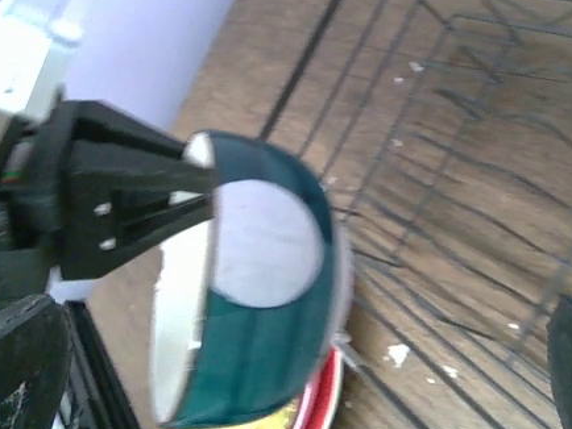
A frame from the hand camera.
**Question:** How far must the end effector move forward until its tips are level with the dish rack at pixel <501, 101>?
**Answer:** The dish rack at pixel <501, 101> is 0.288 m ahead.

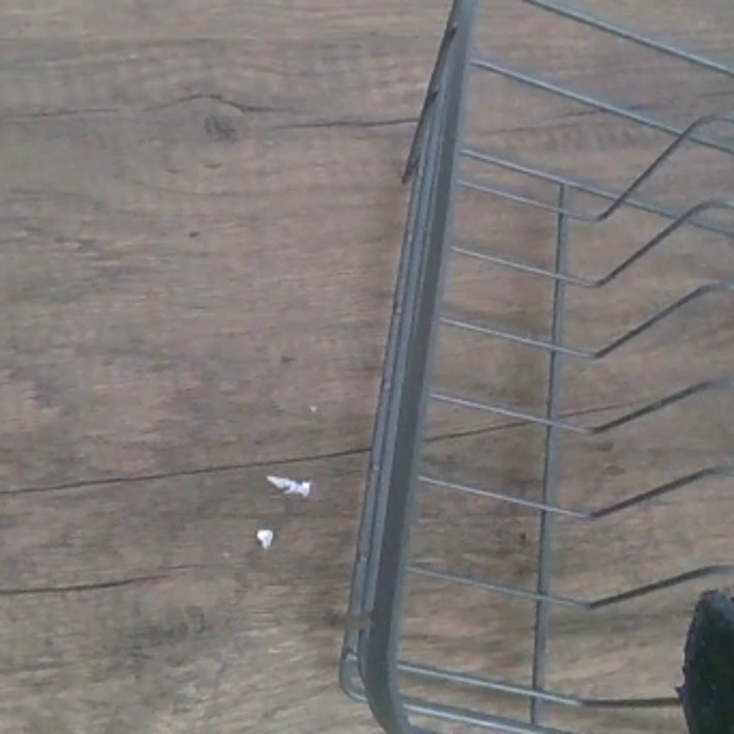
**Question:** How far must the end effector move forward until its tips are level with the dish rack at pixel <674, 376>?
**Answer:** The dish rack at pixel <674, 376> is 0.226 m ahead.

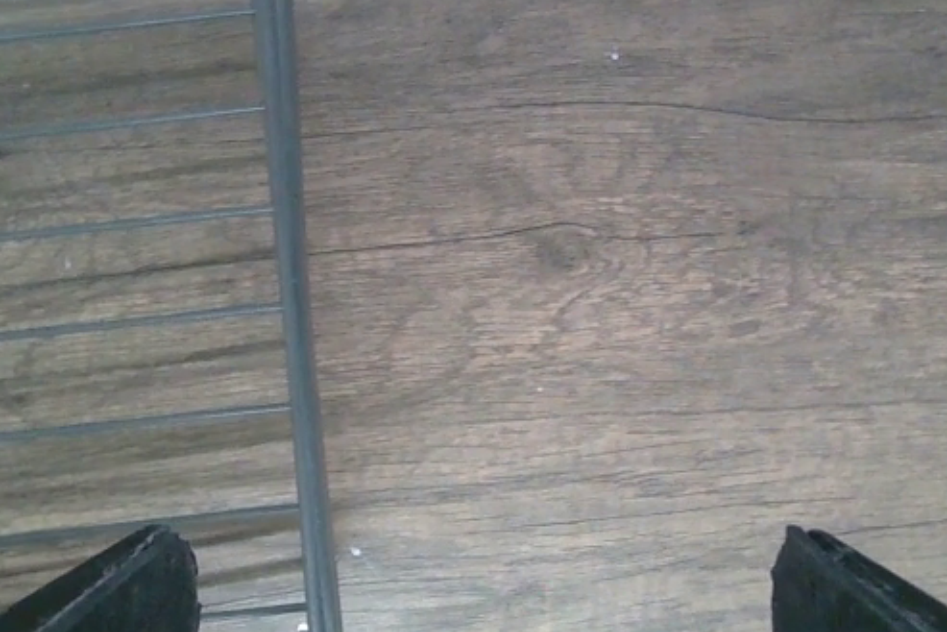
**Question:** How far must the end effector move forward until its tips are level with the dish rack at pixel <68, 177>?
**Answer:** The dish rack at pixel <68, 177> is 0.165 m ahead.

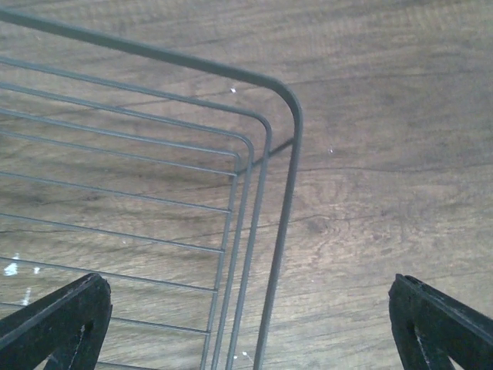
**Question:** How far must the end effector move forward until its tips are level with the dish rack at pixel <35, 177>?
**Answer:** The dish rack at pixel <35, 177> is 0.144 m ahead.

